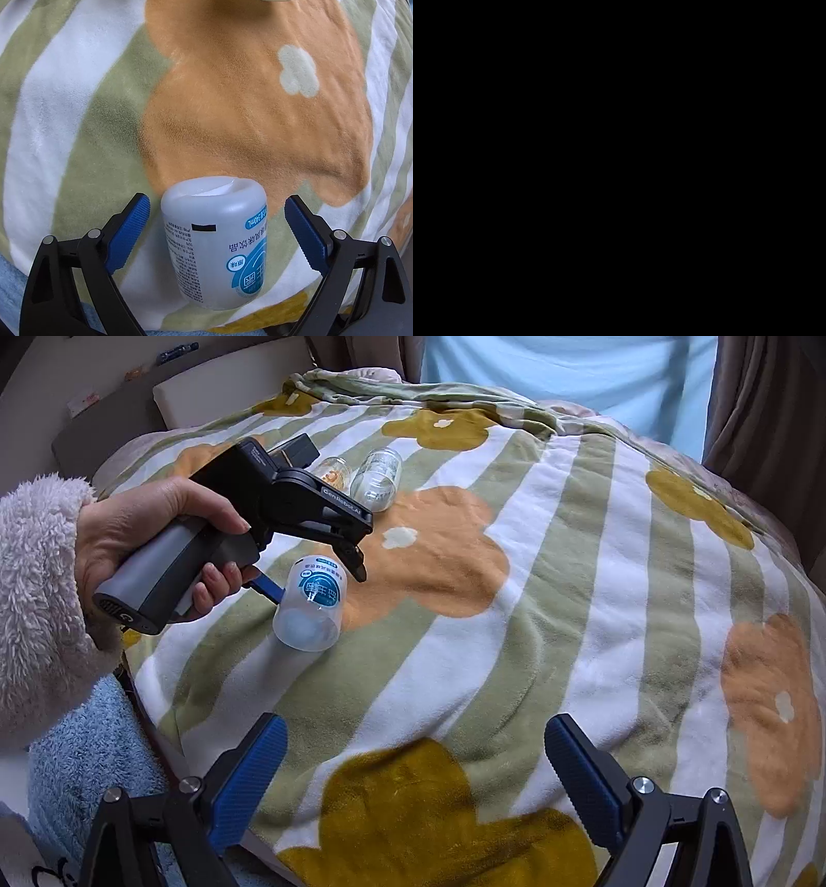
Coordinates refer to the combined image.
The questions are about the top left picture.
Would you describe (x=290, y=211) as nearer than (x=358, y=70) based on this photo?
Yes

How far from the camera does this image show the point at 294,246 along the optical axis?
159 mm

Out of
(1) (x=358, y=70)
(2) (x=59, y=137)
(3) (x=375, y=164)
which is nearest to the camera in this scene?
(2) (x=59, y=137)

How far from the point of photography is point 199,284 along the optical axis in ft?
0.284

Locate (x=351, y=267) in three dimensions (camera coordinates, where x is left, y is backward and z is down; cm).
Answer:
(-5.4, -4.7, 4.1)

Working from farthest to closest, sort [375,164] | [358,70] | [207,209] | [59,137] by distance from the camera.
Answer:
1. [375,164]
2. [358,70]
3. [59,137]
4. [207,209]

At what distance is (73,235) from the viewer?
116mm

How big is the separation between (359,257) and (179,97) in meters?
0.132

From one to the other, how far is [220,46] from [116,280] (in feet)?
0.696

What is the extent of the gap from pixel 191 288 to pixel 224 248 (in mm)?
38

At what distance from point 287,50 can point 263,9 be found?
4.2 cm

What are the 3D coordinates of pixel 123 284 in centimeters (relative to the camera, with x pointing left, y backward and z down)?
(7.7, -13.5, 11.0)

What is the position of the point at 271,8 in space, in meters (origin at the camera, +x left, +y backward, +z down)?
(-0.055, -0.107, -0.134)

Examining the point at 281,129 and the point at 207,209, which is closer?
the point at 207,209

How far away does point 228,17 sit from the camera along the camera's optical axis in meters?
0.104

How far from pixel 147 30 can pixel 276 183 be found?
0.492 feet

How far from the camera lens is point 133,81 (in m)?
0.103

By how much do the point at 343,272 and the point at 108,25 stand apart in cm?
18.9

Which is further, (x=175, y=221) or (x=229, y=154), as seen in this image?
(x=229, y=154)

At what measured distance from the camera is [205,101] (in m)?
0.115

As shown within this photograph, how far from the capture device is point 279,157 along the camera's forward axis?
0.442 ft

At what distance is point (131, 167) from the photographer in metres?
0.116

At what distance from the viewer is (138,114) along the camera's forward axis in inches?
4.26
